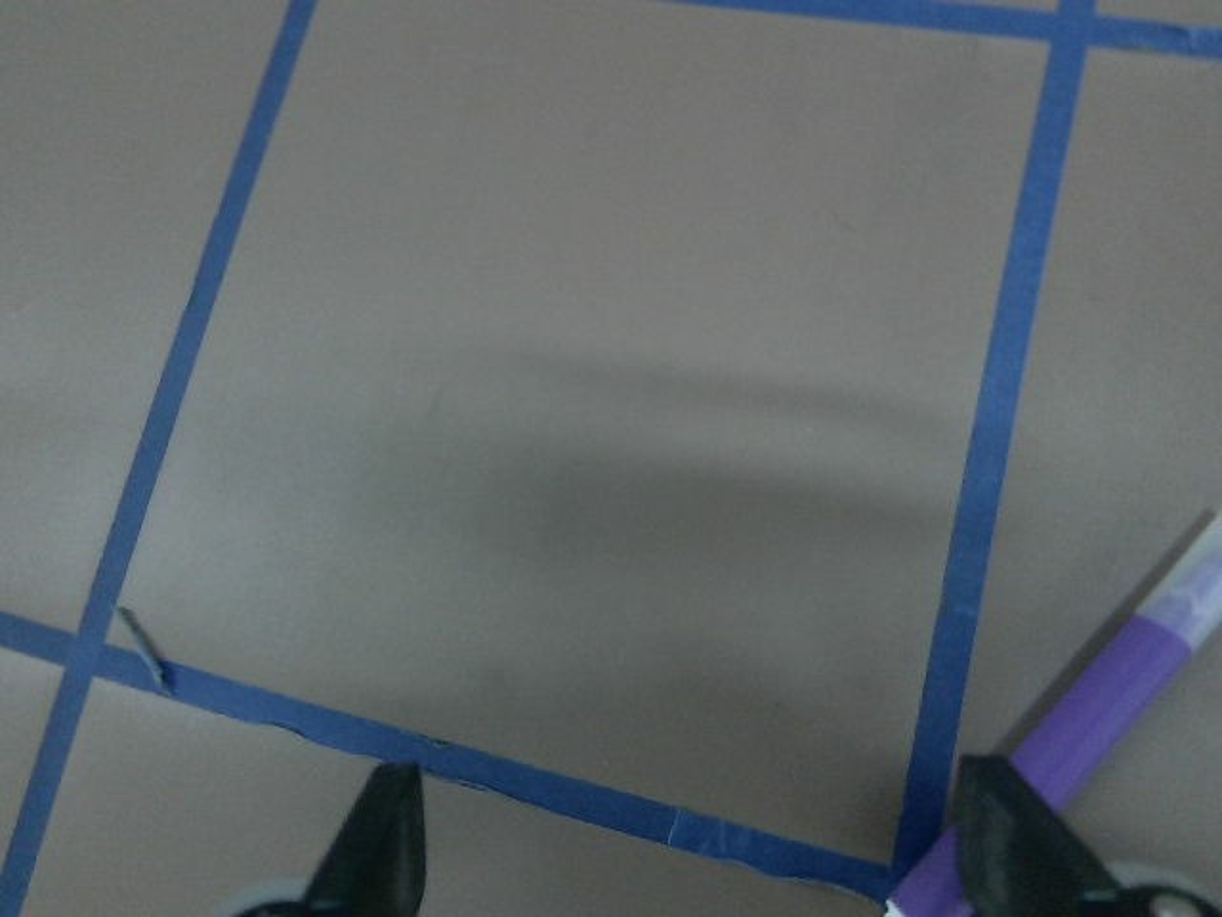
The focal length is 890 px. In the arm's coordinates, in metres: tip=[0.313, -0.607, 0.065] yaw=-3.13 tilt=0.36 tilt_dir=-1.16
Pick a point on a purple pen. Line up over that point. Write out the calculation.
Purple pen: at (1173, 621)
Going straight down, the gripper lands at: (709, 743)
Error right in the picture ≈ 0.109 m
Error up in the picture ≈ 0.028 m
Picture right, in the arm's axes = (cos(yaw), sin(yaw)) = (cos(-3.13), sin(-3.13)) = (-1.000, -0.012)
Picture up, in the arm's axes = (-sin(yaw), cos(yaw)) = (0.012, -1.000)
Move = error right × picture right + error up × picture up = 0.109 × (-1.000, -0.012) + 0.028 × (0.012, -1.000) = (-0.109, -0.029) m
New position = tip + move = (0.313, -0.607) + (-0.109, -0.029) = (0.204, -0.636) m
Distance to move = √((-0.109)² + (-0.029)²) = 0.113 m
Lined up already (within 0.02 m)? 0.113 ≥ 0.02, so no
